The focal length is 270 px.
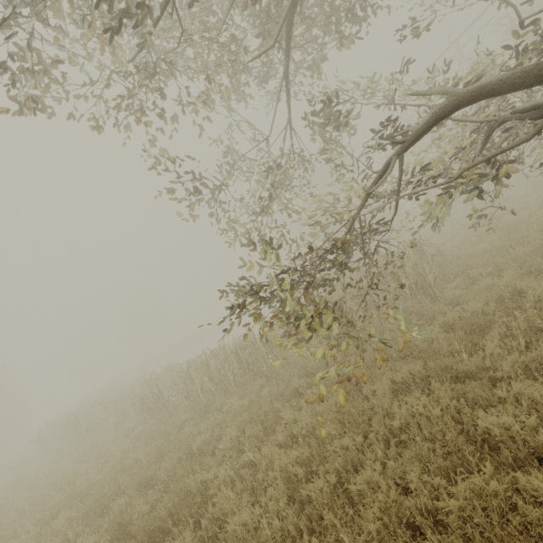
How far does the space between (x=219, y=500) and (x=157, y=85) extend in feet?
24.3

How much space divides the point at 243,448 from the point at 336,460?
2.66 metres

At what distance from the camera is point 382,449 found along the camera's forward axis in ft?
13.6

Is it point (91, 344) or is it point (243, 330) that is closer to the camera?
point (243, 330)

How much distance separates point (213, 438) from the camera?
7.21 m

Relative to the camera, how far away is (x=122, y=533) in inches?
210

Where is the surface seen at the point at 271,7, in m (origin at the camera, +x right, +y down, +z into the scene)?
(-0.01, -5.54, 5.69)

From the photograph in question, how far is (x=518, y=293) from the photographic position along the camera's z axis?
6195 mm

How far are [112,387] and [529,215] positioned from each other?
111ft

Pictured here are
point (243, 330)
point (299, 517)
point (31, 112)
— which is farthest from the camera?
point (243, 330)

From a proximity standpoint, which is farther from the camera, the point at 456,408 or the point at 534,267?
the point at 534,267

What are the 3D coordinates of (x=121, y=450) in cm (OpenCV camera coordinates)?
(-536, 640, 973)

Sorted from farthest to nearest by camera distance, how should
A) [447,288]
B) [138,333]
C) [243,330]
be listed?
[138,333] > [243,330] > [447,288]

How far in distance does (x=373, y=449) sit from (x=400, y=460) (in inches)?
36.1

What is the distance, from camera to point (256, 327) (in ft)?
92.9

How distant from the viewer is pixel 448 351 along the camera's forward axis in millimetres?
5445

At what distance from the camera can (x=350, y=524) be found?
10.8ft

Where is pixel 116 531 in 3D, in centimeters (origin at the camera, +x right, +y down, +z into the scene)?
(-305, 512, 534)

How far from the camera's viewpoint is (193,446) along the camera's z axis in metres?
7.12

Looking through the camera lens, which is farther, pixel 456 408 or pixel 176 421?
pixel 176 421

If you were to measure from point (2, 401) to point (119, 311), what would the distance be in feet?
76.9

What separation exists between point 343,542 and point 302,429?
2.42 metres
